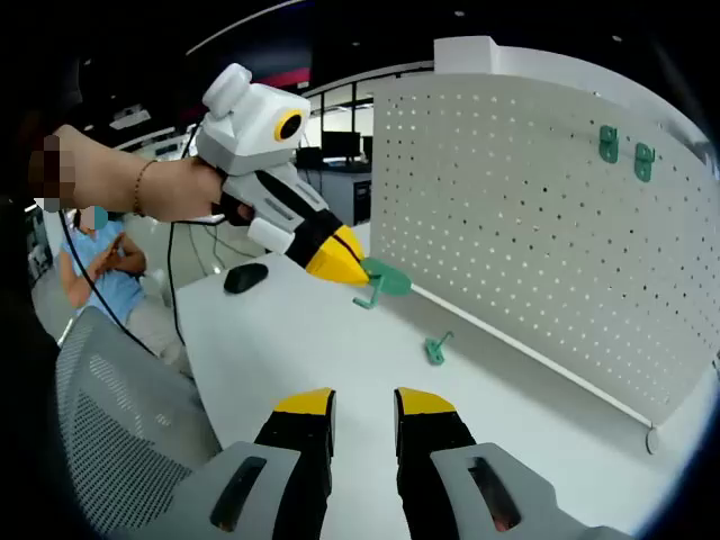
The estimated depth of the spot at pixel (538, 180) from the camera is 0.212 metres.
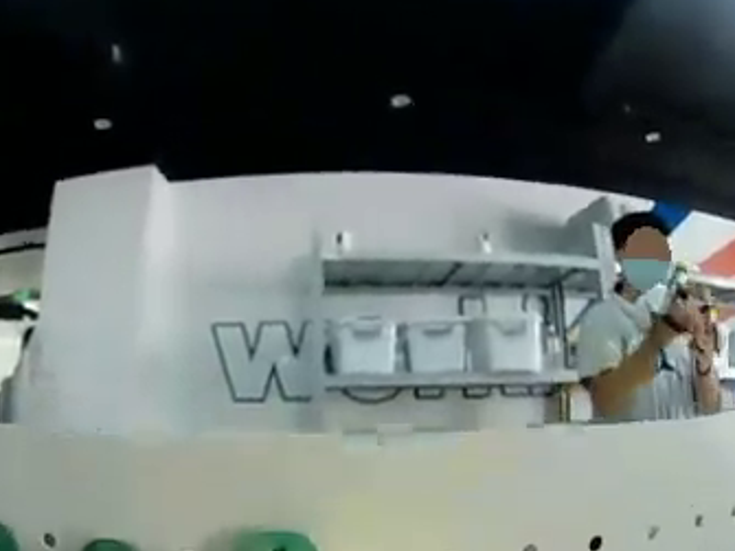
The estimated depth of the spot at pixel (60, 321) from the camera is 2.261 metres.
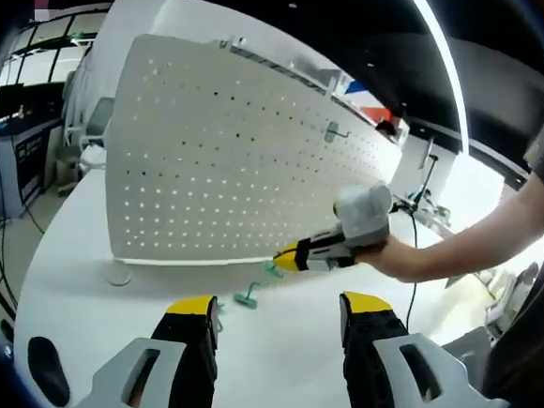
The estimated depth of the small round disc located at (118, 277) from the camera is 0.253 metres.
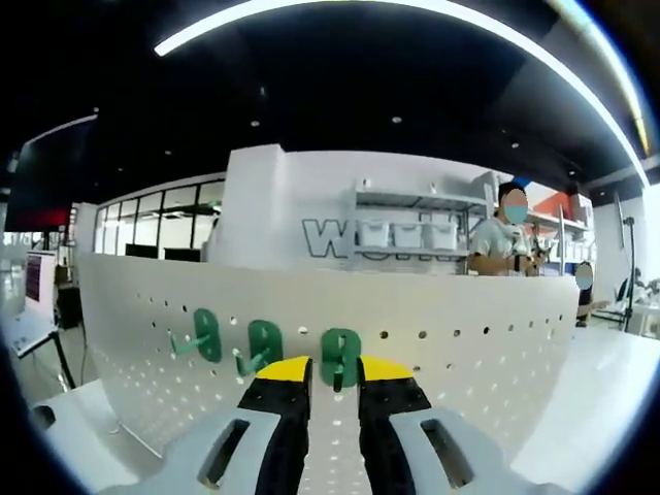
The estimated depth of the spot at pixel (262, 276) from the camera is 0.139 metres.
